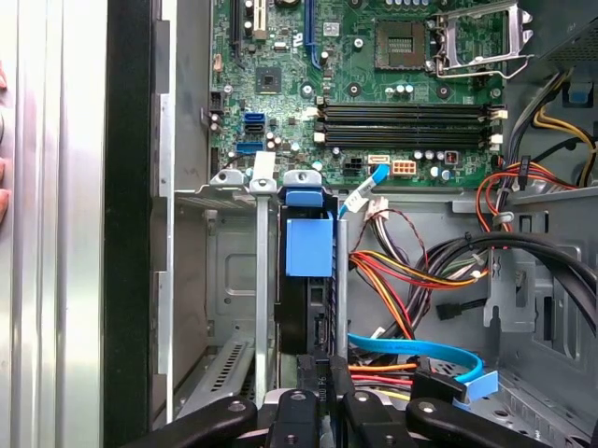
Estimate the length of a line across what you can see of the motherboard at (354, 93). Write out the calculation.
Physical size ≈ 24.0 cm
Opposite edges: (210, 93), (502, 93)
Size in the image = 502 − 210 = 292 px
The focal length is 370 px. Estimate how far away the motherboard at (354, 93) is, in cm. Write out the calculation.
Distance = focal length × physical size ÷ size in the image = 370 × 24.0 ÷ 292 = 30.4 cm
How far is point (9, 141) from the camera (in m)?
0.326
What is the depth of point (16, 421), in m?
0.326
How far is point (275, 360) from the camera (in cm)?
17.1
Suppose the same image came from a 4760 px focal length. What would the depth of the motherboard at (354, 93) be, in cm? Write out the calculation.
Distance = focal length × physical size ÷ size in the image = 4760 × 24.0 ÷ 292 = 391.2 cm
